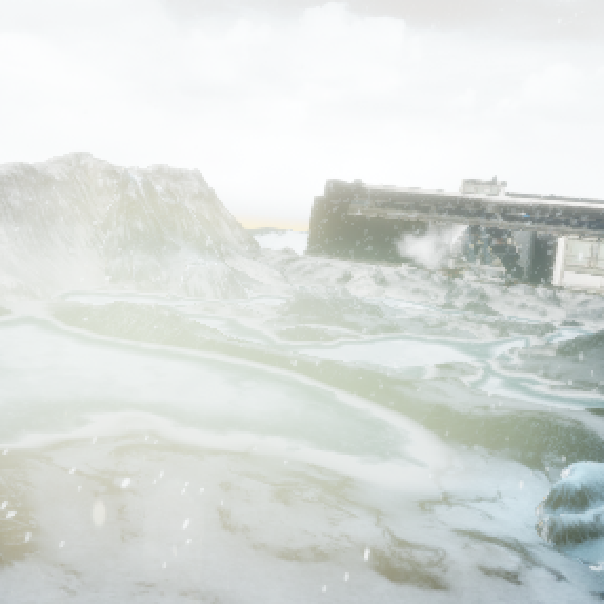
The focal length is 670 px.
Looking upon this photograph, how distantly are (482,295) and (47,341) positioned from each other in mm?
22644

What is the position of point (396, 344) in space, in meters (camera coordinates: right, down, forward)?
(3.21, 1.44, 25.84)

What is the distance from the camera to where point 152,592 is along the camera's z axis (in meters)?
8.17

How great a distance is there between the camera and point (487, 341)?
2733 cm

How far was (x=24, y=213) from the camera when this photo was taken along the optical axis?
28.2 metres

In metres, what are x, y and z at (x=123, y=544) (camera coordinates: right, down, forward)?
(-2.50, 3.29, 9.23)

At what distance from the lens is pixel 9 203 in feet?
91.5

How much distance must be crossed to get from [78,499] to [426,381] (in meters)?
11.1

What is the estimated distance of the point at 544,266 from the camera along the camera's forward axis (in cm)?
3884

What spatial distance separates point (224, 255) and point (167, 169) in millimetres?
7332

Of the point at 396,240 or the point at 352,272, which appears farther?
the point at 396,240

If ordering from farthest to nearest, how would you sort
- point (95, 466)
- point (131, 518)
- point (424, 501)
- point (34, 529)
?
point (424, 501) > point (95, 466) > point (131, 518) > point (34, 529)

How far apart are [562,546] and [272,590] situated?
15.6 feet

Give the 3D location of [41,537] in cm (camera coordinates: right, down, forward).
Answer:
(-356, 317, 892)

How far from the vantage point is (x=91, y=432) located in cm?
1320

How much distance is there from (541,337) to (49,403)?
20889mm

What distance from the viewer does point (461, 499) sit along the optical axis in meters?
12.5

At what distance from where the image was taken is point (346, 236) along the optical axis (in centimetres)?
4263

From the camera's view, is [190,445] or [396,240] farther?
[396,240]

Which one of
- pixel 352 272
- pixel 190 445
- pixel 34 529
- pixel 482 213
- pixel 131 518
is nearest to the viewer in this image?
pixel 34 529

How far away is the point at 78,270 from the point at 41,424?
17.0m

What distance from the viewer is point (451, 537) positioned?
34.6 feet

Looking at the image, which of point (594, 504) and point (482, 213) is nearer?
point (594, 504)
